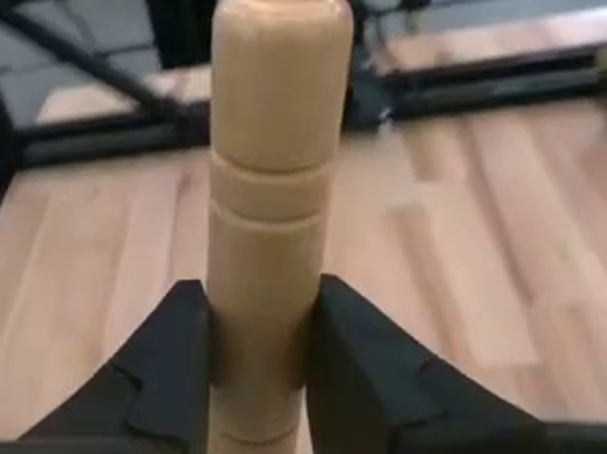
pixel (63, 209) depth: 65.7 centimetres
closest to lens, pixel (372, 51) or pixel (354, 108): Pixel (354, 108)
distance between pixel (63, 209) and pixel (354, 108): 32.1 centimetres
